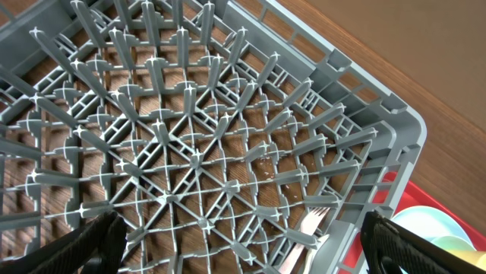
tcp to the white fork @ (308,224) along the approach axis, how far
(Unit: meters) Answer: 0.175 meters from the fingertips.
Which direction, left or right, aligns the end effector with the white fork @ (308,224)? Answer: Easy: right.
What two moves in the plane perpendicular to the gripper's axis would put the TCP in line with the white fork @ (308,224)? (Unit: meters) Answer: It's 0.088 meters right and 0.177 meters down in the gripper's frame.
